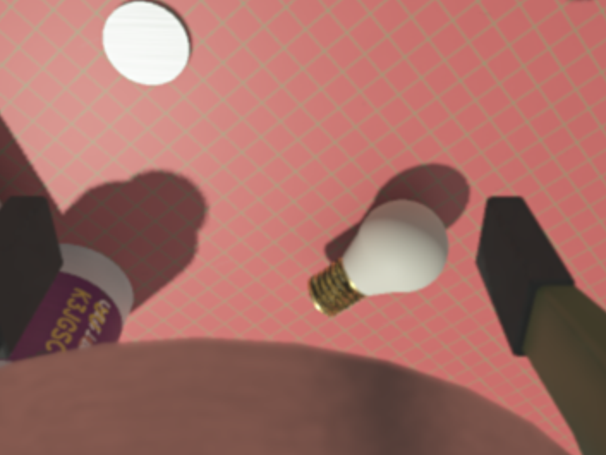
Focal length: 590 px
Is pixel (x=66, y=60) in excess of 0.1 meters from the lens? Format: JSON
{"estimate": true}
Identify the one closer to the camera: the coin near (x=146, y=42) or pixel (x=471, y=224). Format: JSON
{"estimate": "coin near (x=146, y=42)"}
What depth would a depth sensor at the camera report for pixel (x=182, y=323) in m? Format: JSON
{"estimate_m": 0.247}
